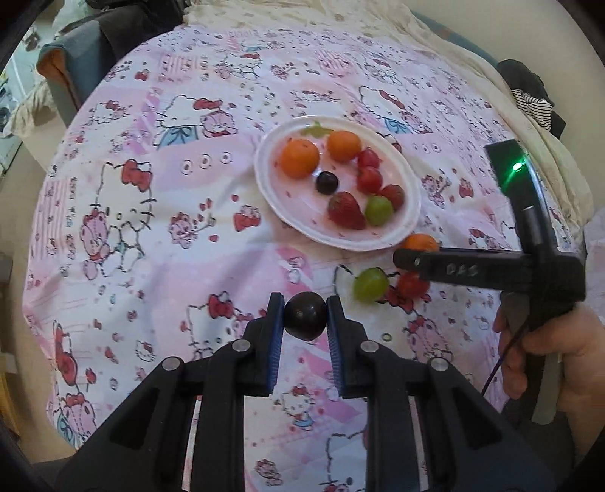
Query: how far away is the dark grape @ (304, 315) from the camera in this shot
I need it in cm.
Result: 10.6 cm.
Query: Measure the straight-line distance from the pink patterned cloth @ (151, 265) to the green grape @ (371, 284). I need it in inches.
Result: 7.7 in.
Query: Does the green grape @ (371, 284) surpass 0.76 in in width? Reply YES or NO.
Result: YES.
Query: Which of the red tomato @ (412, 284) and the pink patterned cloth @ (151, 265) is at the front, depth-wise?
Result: The pink patterned cloth.
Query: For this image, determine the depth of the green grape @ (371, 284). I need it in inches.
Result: 7.8 in.
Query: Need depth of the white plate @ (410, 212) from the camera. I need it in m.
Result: 0.249 m.
